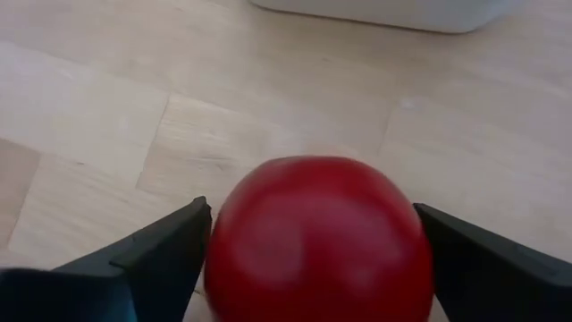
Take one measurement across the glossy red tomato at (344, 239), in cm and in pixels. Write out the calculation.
Actual size ≈ 6.1 cm
Opposite edges: (211, 239), (425, 239)
Apparent size = 425 - 211 = 214 px
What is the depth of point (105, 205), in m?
0.134
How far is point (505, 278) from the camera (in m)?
0.067
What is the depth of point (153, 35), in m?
0.140
